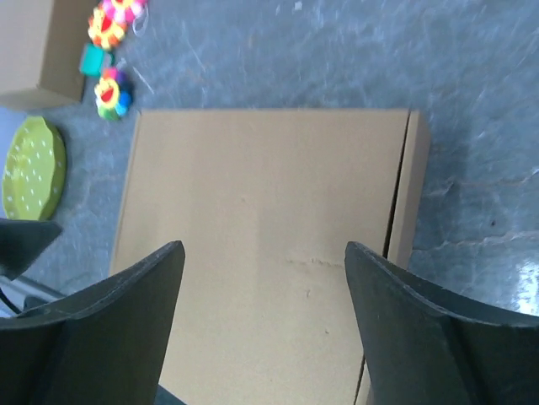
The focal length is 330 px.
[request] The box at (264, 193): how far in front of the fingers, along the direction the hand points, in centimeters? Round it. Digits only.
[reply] 8
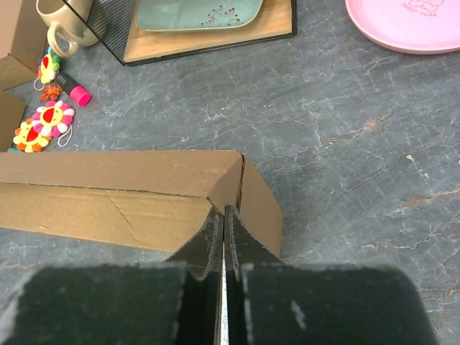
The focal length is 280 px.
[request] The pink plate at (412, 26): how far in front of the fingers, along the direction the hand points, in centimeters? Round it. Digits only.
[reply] 28
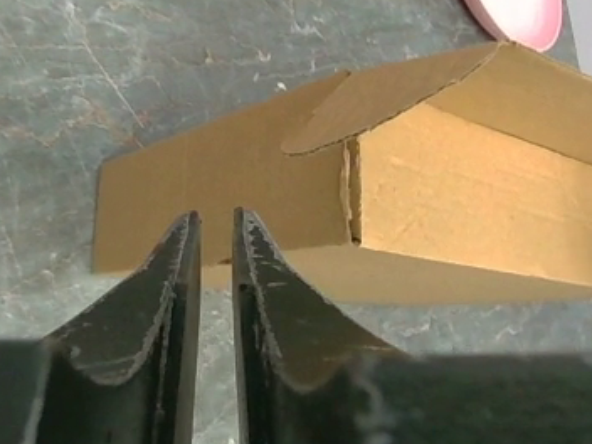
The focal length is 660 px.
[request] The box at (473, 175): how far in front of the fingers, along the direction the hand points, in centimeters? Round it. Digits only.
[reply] 8
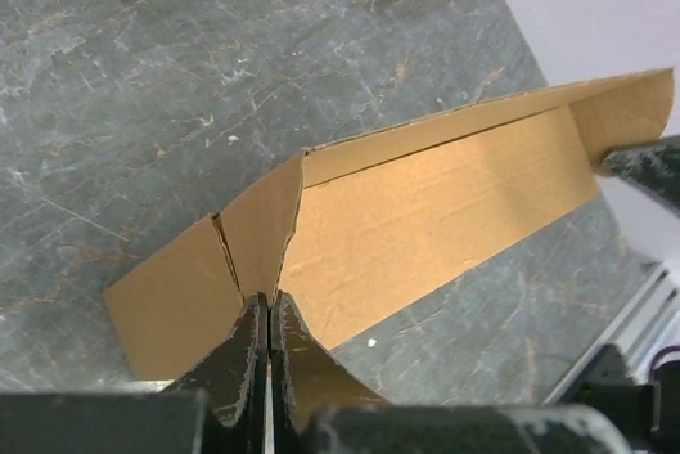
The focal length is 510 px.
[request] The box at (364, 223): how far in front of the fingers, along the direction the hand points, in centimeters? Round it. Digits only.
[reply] 6
